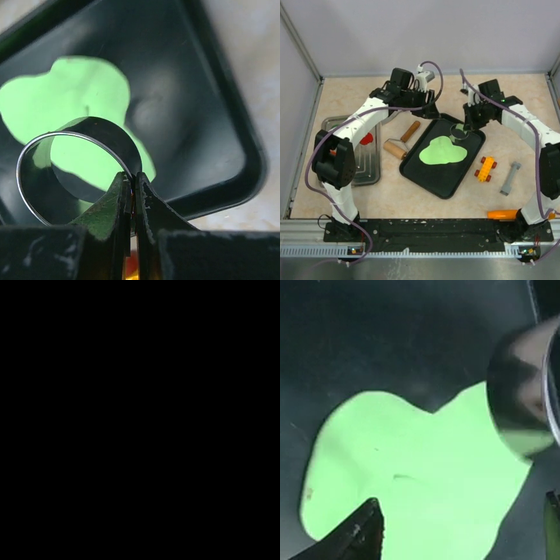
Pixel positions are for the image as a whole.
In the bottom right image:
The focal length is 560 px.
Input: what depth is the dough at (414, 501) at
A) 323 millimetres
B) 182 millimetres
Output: A
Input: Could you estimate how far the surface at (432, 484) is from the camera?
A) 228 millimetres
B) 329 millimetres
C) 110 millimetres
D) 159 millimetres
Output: B
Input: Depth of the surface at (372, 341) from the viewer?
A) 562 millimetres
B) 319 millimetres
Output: B
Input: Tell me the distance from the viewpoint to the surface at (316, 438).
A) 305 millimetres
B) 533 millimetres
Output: A
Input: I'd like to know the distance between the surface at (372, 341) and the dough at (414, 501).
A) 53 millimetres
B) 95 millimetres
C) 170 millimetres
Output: B
